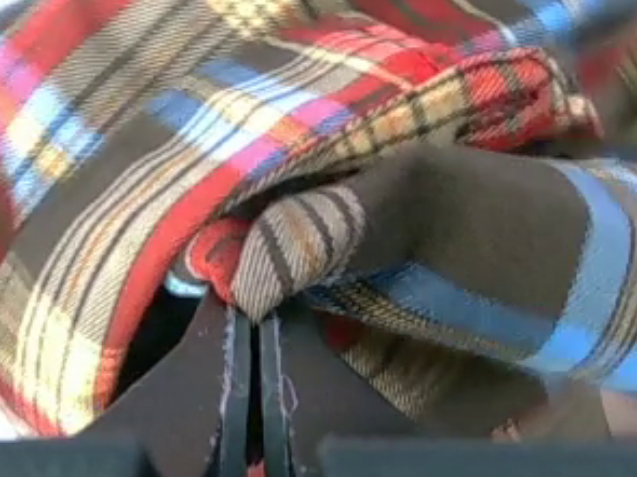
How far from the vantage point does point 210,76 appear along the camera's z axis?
0.506 feet

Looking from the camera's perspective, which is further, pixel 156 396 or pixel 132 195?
pixel 132 195

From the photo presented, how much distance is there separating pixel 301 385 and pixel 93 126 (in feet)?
0.299

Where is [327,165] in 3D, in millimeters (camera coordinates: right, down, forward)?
(1, -11, 127)

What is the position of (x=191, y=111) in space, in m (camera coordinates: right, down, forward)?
(-0.022, -0.022, 0.145)

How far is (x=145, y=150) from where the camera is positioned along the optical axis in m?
0.139

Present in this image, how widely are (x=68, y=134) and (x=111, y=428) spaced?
3.89 inches

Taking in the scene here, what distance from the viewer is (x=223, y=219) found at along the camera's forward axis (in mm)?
121

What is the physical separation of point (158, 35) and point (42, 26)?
0.094 feet

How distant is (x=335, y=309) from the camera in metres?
0.126

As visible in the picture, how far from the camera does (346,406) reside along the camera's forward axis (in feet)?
0.290

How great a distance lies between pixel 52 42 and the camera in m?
0.175

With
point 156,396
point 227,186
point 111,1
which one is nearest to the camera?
point 156,396

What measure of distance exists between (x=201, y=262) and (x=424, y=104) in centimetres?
4.6

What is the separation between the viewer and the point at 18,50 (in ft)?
0.579

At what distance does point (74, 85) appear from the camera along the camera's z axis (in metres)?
0.170

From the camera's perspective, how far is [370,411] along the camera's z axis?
8.7cm

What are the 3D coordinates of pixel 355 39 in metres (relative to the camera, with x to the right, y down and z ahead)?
(0.007, -0.036, 0.153)

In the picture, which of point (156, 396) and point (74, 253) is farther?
point (74, 253)

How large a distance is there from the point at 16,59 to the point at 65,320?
7.6cm

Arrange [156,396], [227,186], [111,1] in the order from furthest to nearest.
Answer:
[111,1], [227,186], [156,396]
